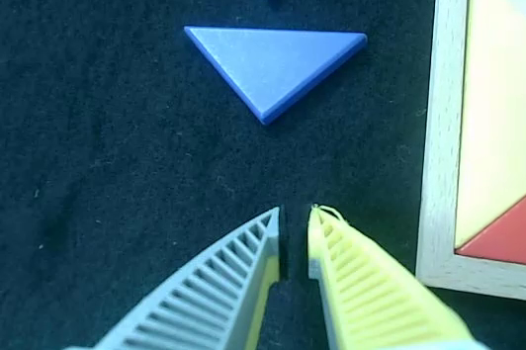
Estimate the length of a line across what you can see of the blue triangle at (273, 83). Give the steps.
True size ≈ 3.2 cm
Opposite edges: (272, 120), (276, 30)
Size in the image = sqrt((276 - 272)^2 + (120 - 30)^2) = 90 px
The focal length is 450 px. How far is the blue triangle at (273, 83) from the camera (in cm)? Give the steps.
Distance = focal length * true size / size in the image = 450 * 3.2 / 90 = 16.0 cm
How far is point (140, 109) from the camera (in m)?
0.164
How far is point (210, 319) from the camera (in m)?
0.087
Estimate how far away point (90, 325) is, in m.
0.147
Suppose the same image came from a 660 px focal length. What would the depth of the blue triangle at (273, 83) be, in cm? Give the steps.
Distance = focal length * true size / size in the image = 660 * 3.2 / 90 = 23.5 cm
